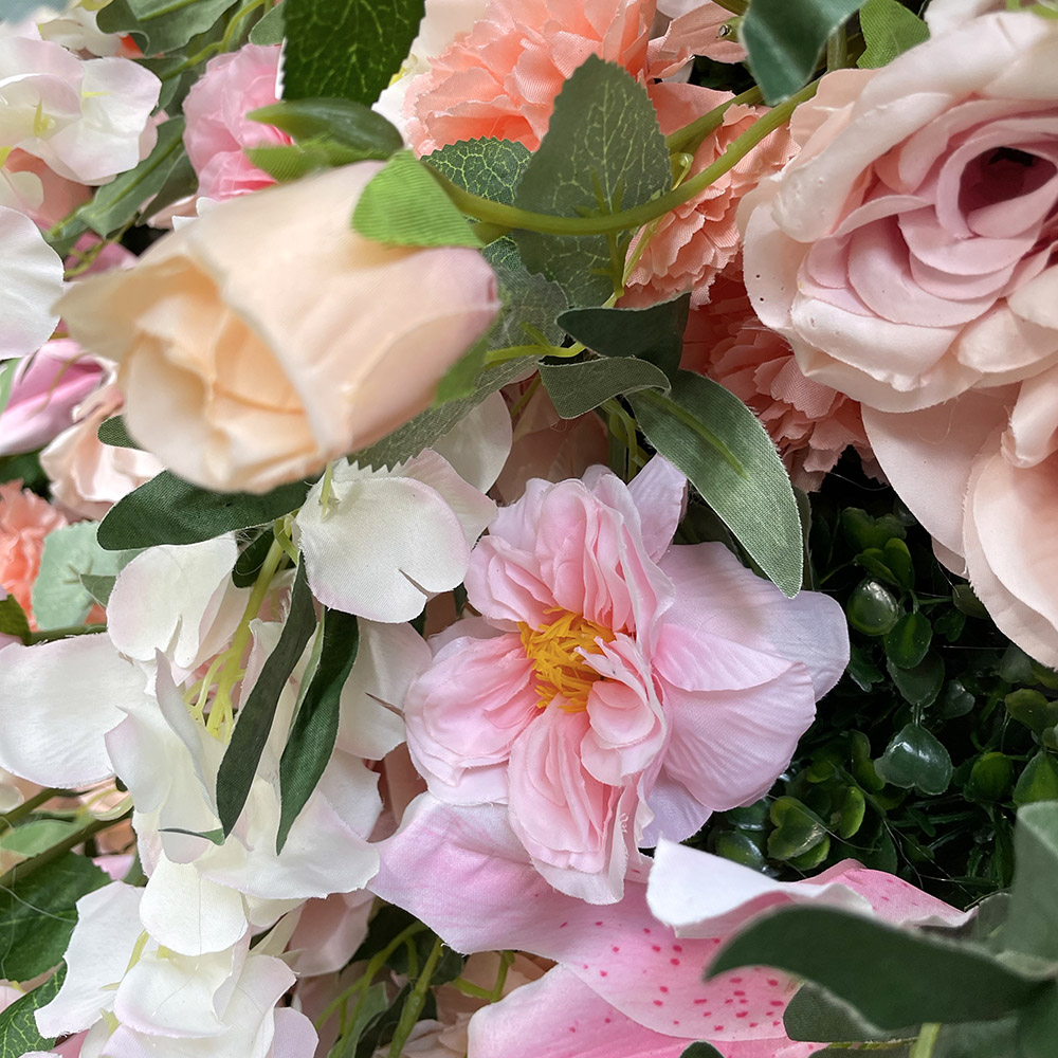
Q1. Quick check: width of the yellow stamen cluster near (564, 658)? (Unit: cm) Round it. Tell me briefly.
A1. Roughly 2 centimeters.

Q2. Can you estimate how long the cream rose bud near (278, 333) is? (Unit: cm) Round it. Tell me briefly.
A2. Approximately 5 centimeters.

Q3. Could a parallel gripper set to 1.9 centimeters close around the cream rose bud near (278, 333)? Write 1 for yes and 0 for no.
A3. 0

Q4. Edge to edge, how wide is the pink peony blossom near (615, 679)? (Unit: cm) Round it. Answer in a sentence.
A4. It's about 8 centimeters across.

